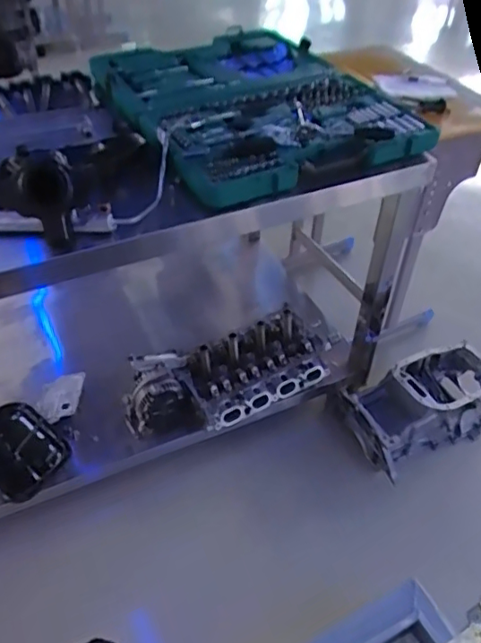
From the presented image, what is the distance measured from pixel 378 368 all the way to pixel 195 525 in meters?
0.75

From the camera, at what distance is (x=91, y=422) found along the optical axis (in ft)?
4.91

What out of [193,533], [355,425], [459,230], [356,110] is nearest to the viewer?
[356,110]

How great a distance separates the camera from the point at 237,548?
172.7cm

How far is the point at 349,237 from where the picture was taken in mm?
2098

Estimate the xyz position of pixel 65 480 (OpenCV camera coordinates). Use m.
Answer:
(-0.434, 0.394, 1.416)

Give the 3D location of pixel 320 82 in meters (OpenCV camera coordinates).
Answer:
(0.177, -0.530, 1.279)

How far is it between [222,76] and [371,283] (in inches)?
25.36

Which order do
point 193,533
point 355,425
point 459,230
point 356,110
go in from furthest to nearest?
1. point 459,230
2. point 193,533
3. point 355,425
4. point 356,110

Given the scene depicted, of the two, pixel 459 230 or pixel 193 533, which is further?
pixel 459 230

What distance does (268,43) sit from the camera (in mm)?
1485

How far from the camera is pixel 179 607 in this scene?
169.3 centimetres

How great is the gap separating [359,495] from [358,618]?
61.5 centimetres

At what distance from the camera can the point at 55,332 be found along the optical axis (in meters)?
1.79

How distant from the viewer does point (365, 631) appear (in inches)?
43.42

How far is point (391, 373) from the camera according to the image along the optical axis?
156.9cm

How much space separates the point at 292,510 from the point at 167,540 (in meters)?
0.38

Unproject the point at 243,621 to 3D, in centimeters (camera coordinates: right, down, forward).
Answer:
(0.8, 90.0, 171.8)

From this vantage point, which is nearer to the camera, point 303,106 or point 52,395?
point 303,106

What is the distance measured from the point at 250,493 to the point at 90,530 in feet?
1.55

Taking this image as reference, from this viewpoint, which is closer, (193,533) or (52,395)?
(52,395)

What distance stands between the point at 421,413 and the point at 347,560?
1.823ft

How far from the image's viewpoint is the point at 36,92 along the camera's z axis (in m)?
1.30
